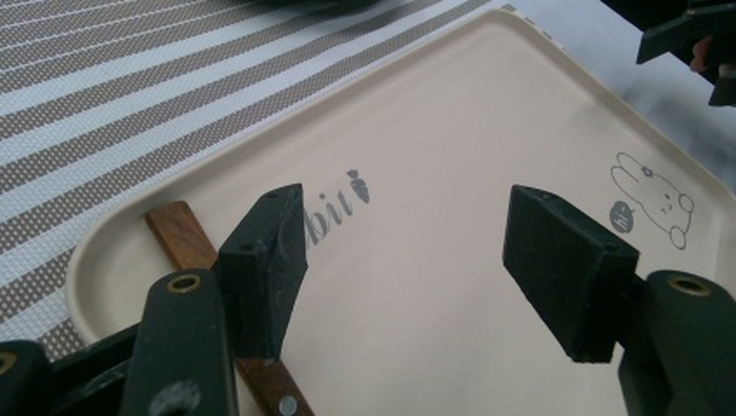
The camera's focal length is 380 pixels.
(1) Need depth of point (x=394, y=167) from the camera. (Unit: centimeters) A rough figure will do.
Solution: Around 21 cm.
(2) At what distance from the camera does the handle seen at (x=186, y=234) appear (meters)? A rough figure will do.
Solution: Around 0.14 m.
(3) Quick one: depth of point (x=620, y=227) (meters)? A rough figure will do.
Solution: Around 0.25 m.
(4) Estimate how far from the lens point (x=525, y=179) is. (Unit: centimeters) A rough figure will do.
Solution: Around 24 cm.
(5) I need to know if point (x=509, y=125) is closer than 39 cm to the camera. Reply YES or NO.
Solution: YES.
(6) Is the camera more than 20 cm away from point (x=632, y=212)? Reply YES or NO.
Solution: YES.
